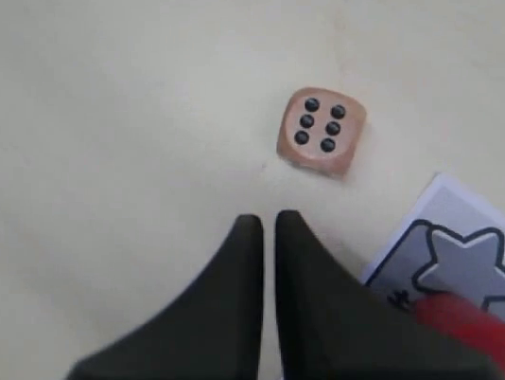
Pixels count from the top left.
The die: how wide?
A. 2.8 centimeters
B. 1.3 centimeters
=> A.
Depth to the die, please.
A. 11.2 centimeters
B. 17.1 centimeters
=> B.
